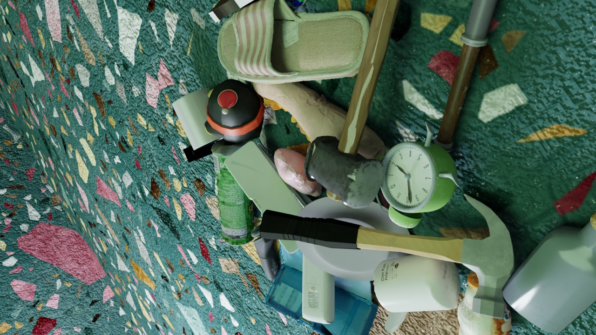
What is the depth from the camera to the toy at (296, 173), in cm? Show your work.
Edges: (281, 148), (309, 195)
Real span across the view: about 8.8 cm
Span in pixels = sqrt((309 - 281)^2 + (195 - 148)^2) = 55 px
Focal length: about 430 px
Depth = focal length * real span / span in pixels = 430 * 8.8 / 55 = 68.8 cm
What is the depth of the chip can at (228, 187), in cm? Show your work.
Edges: (227, 141), (240, 245)
Real span across the view: about 21.0 cm
Span in pixels = sqrt((240 - 227)^2 + (245 - 141)^2) = 105 px
Depth = focal length * real span / span in pixels = 430 * 21.0 / 105 = 86.0 cm
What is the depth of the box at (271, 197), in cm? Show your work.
Edges: (230, 155), (297, 248)
Real span across the view: about 20.1 cm
Span in pixels = sqrt((297 - 230)^2 + (248 - 155)^2) = 115 px
Depth = focal length * real span / span in pixels = 430 * 20.1 / 115 = 75.2 cm
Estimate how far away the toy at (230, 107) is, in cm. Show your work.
Edges: (234, 79), (234, 142)
Real span across the view: about 10.4 cm
Span in pixels = 142 - 79 = 63 px
Depth = focal length * real span / span in pixels = 430 * 10.4 / 63 = 71.0 cm
